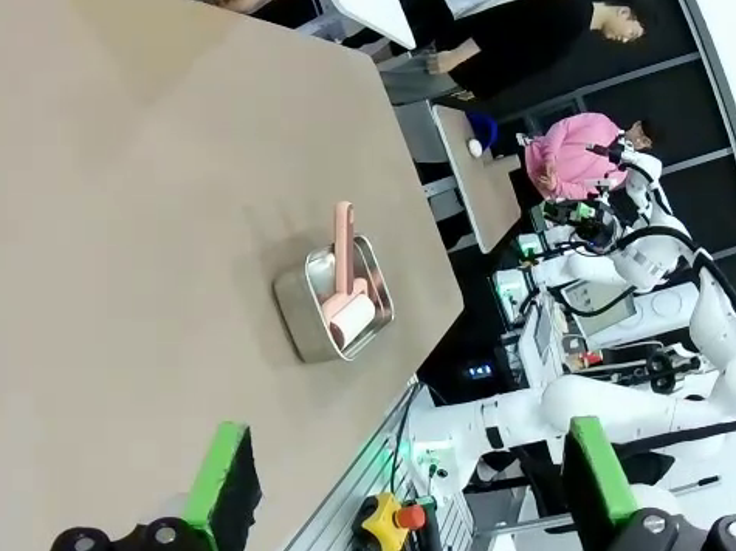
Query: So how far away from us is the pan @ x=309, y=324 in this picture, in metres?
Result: 0.592 metres.
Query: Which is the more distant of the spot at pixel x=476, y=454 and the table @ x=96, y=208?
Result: The spot at pixel x=476, y=454.
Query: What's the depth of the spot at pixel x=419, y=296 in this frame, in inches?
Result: 39.2 inches.
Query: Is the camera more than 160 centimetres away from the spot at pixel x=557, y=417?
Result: Nope.
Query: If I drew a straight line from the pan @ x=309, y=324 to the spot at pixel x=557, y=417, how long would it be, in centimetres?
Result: 58.1 centimetres.
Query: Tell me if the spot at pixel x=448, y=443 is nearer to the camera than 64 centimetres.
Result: Nope.
